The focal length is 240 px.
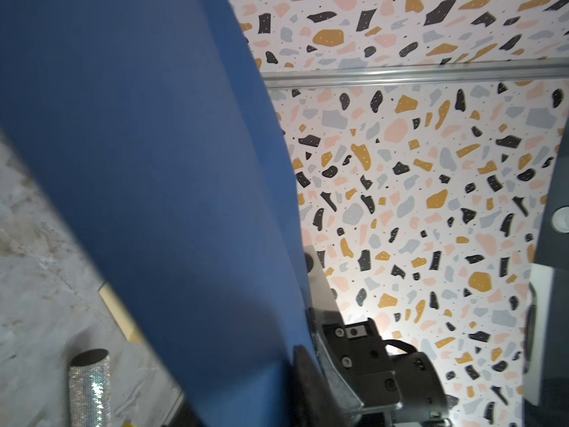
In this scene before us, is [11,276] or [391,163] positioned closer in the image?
[11,276]

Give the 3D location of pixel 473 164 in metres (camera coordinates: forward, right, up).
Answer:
(0.688, 0.491, 0.119)

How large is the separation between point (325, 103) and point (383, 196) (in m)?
0.28

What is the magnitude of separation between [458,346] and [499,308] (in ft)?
0.48

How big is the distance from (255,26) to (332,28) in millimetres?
148

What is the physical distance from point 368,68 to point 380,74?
35 mm

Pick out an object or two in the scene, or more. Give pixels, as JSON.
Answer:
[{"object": "blue sheet", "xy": [144, 167]}]

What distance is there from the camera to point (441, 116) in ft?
2.22

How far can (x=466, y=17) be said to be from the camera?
0.48 metres

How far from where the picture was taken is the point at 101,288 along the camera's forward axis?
29.1 centimetres

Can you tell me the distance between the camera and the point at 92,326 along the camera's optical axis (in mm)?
279

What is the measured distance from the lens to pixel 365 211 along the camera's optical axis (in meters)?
0.69

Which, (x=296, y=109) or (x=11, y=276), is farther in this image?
(x=296, y=109)

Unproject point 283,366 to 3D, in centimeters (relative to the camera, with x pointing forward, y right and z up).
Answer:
(7.7, 0.0, -4.7)

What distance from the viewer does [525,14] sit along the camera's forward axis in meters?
0.48

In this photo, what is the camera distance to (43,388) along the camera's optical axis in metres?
0.22

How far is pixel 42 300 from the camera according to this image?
21.5 cm

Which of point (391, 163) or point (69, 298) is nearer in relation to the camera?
point (69, 298)
